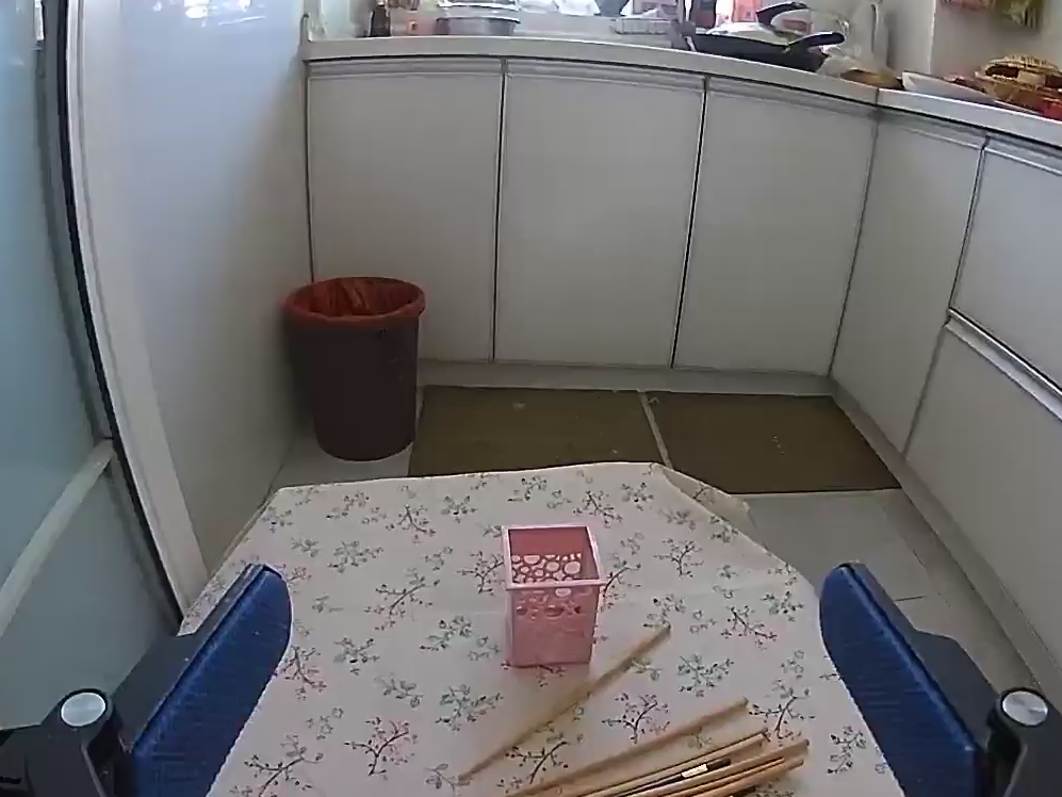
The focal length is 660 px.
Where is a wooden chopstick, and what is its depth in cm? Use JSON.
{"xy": [568, 700], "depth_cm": 49.3}
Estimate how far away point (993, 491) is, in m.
0.894
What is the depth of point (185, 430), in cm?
79.0
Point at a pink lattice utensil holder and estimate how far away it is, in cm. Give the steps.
Location: (556, 580)
Edges: (507, 595), (600, 593)
Apparent span = √((600 - 507)² + (595 - 593)²) = 93 px
Actual span ≈ 7.2 cm
Distance from the camera = focal length · actual span / apparent span = 660 · 7.2 / 93 = 51.1 cm
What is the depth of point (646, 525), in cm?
70.2
